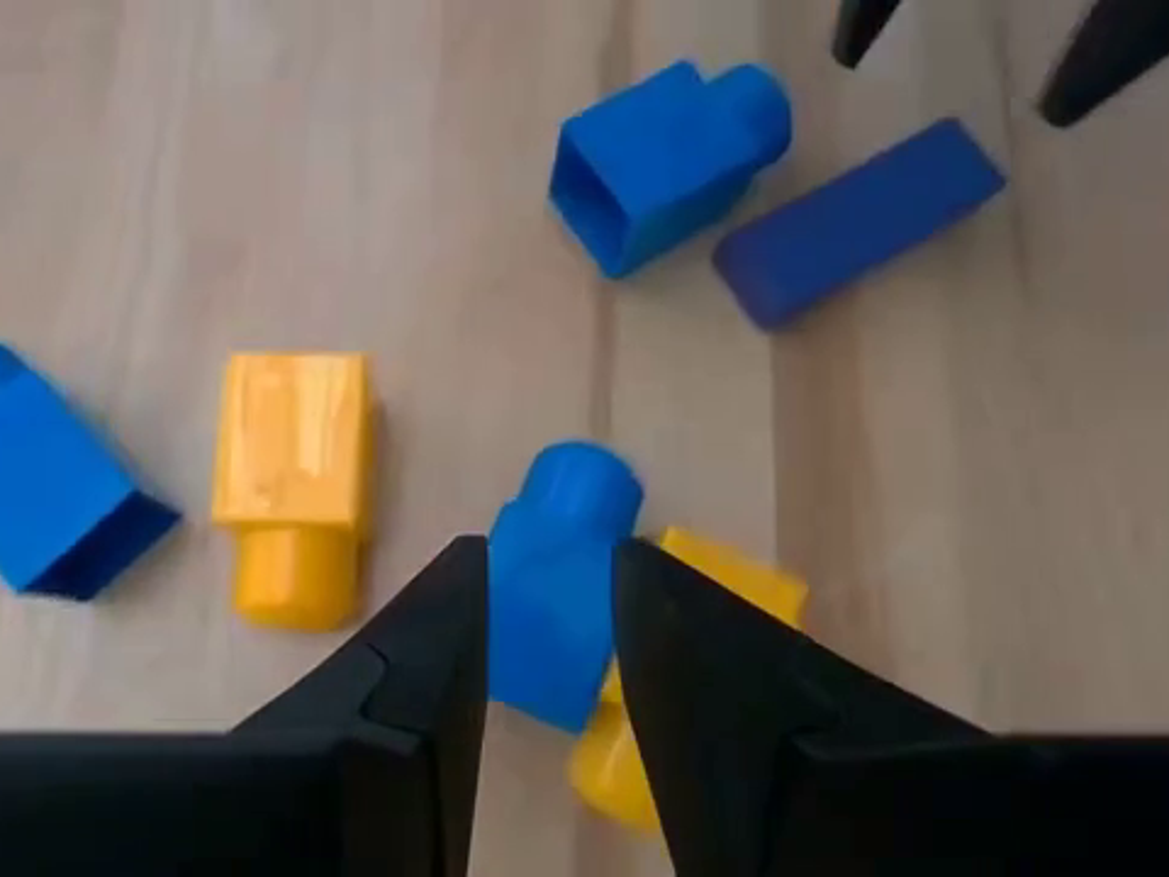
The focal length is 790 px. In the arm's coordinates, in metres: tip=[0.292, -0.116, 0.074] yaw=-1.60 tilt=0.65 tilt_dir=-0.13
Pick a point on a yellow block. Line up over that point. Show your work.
Yellow block: pixel (295, 429)
Spot straight below the gripper: (503, 617)
Error right in the image ~ -0.044 m
Error up in the image ~ 0.039 m
Image right, in the arm's axes = (cos(yaw), sin(yaw)) = (cos(-1.60), sin(-1.60)) = (-0.029, -1.000)
Image up, in the arm's axes = (-sin(yaw), cos(yaw)) = (1.000, -0.029)
Move = error right * image right + error up * image up = -0.044 * (-0.029, -1.000) + 0.039 * (1.000, -0.029) = (0.040, 0.043) m
Goal = tip + move = (0.292, -0.116) + (0.040, 0.043) = (0.332, -0.073) m
Distance to move = sqrt(0.040**2 + 0.043**2) = 0.059 m
Lined up before the move (within 0.02 m)? 0.059 >= 0.02, so no
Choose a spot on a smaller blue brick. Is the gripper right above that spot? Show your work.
Smaller blue brick: pixel (868, 218)
Spot straight below the gripper: (503, 617)
Error right in the image ~ 0.097 m
Error up in the image ~ 0.102 m
Image right, in the arm's axes = (cos(yaw), sin(yaw)) = (cos(-1.60), sin(-1.60)) = (-0.029, -1.000)
Image up, in the arm's axes = (-sin(yaw), cos(yaw)) = (1.000, -0.029)
Move = error right * image right + error up * image up = 0.097 * (-0.029, -1.000) + 0.102 * (1.000, -0.029) = (0.099, -0.100) m
Goal = tip + move = (0.292, -0.116) + (0.099, -0.100) = (0.391, -0.216) m
Distance to move = sqrt(0.099**2 + (-0.100)**2) = 0.141 m
Lined up (within 0.02 m)? 0.141 >= 0.02, so no
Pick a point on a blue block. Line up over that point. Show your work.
Blue block: pixel (30, 483)
Spot straight below the gripper: (503, 617)
Error right in the image ~ -0.098 m
Error up in the image ~ 0.026 m
Image right, in the arm's axes = (cos(yaw), sin(yaw)) = (cos(-1.60), sin(-1.60)) = (-0.029, -1.000)
Image up, in the arm's axes = (-sin(yaw), cos(yaw)) = (1.000, -0.029)
Move = error right * image right + error up * image up = -0.098 * (-0.029, -1.000) + 0.026 * (1.000, -0.029) = (0.029, 0.097) m
Goal = tip + move = (0.292, -0.116) + (0.029, 0.097) = (0.321, -0.019) m
Distance to move = sqrt(0.029**2 + 0.097**2) = 0.101 m
Lined up before the move (within 0.02 m)? 0.101 >= 0.02, so no
